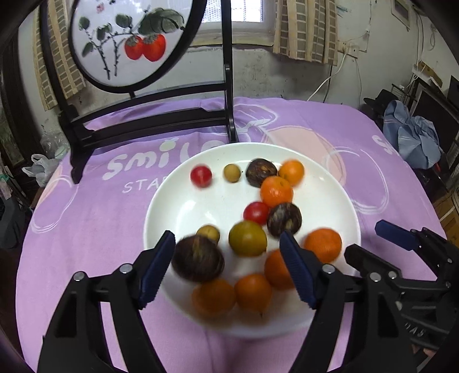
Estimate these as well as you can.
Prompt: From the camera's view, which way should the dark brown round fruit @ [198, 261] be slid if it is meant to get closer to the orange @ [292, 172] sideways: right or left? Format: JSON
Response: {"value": "right"}

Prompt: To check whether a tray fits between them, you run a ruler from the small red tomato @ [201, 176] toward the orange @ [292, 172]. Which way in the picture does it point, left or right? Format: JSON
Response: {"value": "right"}

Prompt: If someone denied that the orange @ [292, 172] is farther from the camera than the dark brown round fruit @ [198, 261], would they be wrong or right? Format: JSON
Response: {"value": "wrong"}

